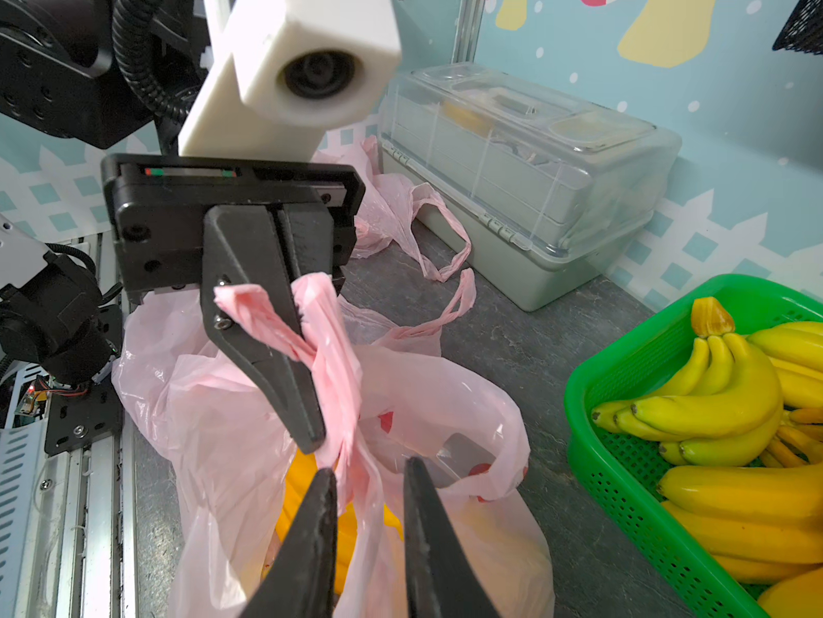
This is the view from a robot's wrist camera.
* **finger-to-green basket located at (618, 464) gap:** 281 mm
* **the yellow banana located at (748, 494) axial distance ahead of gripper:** 114 mm
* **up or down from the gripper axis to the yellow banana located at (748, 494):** Down
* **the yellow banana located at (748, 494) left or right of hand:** Right
